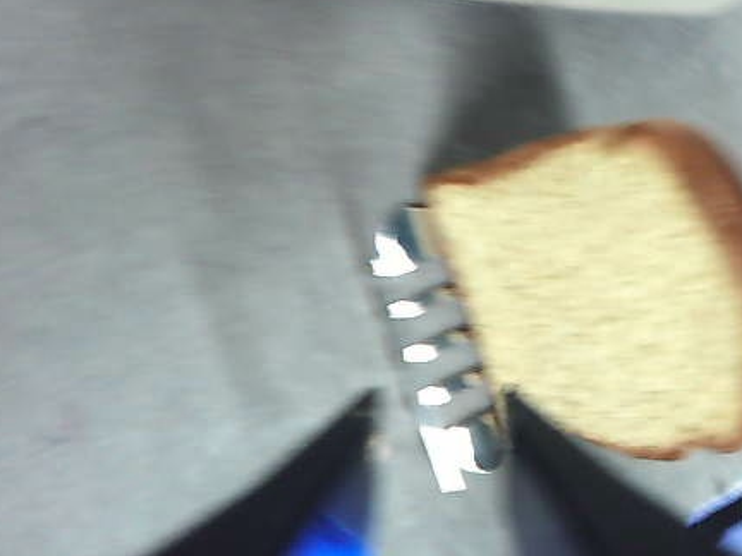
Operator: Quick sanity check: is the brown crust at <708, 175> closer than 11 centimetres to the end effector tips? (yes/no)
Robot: No.
